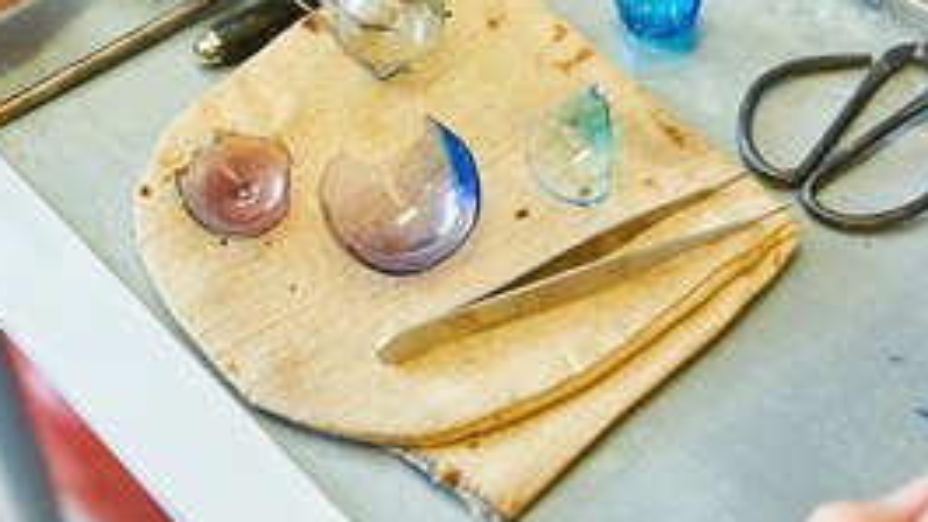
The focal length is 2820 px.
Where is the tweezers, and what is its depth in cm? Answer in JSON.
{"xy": [572, 275], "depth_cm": 89.5}
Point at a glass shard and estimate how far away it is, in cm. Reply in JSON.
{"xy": [404, 201], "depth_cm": 92.1}
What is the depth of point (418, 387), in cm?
88.4
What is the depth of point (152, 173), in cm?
93.8
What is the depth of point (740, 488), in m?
0.867
